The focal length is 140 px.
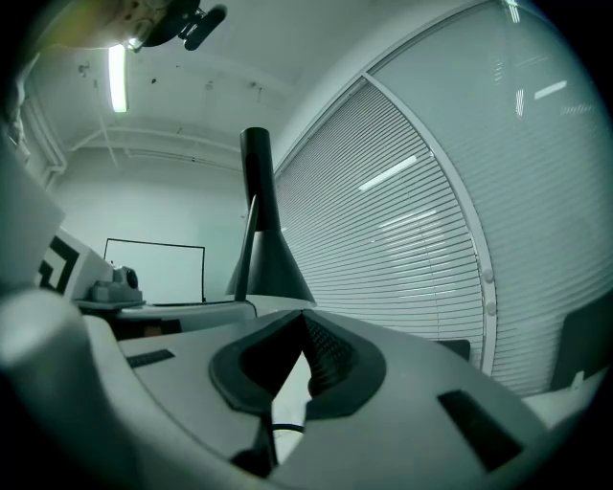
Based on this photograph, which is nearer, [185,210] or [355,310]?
[355,310]

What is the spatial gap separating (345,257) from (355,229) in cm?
14.2

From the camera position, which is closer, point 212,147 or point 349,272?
point 349,272

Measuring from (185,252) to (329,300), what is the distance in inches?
61.24

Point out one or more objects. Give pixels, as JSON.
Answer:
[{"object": "lamp", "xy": [266, 261]}]

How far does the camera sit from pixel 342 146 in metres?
0.713

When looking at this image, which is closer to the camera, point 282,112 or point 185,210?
point 282,112

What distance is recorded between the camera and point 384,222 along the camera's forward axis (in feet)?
1.717

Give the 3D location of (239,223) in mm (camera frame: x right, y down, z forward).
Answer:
(-1007, -295, 2055)

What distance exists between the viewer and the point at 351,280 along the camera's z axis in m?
0.624

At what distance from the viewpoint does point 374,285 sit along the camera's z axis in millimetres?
536

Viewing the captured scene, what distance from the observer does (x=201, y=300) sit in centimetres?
125.7

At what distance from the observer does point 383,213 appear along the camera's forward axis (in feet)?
1.725

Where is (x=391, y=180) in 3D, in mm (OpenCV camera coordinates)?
(335, -249, 501)

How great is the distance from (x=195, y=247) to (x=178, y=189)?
1.134 metres

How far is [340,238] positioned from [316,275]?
255 mm

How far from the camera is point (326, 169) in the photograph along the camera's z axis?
807 mm

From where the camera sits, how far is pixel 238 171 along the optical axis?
229.1 cm
